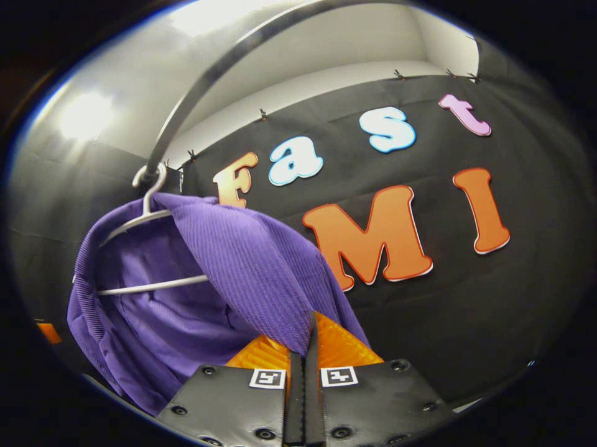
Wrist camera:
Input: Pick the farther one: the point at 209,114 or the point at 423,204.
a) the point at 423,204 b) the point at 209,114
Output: b
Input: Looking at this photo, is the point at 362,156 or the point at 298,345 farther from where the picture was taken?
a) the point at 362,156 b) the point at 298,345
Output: a
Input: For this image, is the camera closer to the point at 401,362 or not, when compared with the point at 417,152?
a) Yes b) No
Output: a
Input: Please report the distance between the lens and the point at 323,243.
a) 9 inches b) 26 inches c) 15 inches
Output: b
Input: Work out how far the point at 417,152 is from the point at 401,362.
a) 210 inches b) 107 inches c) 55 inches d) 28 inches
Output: d
